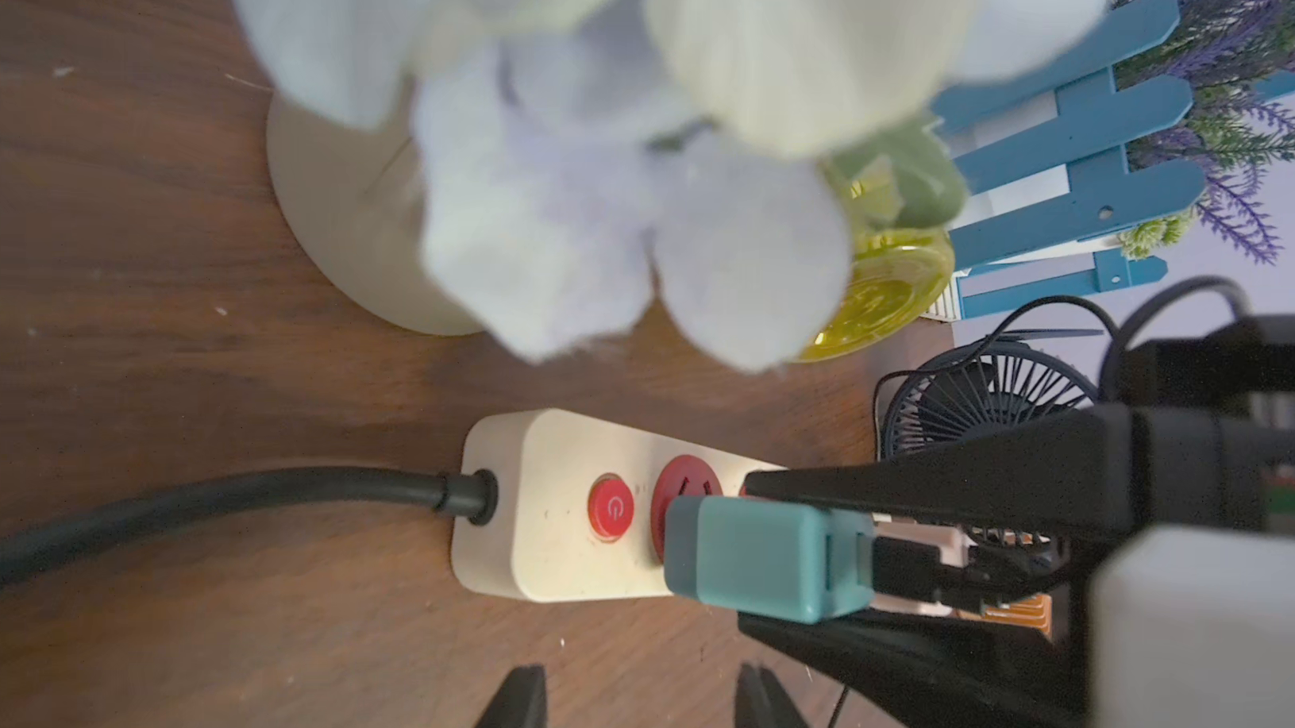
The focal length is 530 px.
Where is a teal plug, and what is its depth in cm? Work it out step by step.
Location: (760, 556)
Endpoints: (664, 545), (870, 573)
Span in pixels = √((870 - 664)² + (573 - 545)²) = 208 px
Real span ≈ 5.6 cm
Depth = focal length · real span / span in pixels = 530 · 5.6 / 208 = 14.3 cm
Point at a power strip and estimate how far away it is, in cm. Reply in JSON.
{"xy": [564, 543], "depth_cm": 14.8}
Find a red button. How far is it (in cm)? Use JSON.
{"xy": [612, 503], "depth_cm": 15.8}
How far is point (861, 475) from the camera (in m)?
0.131
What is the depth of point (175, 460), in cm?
11.1
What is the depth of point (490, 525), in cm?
14.5
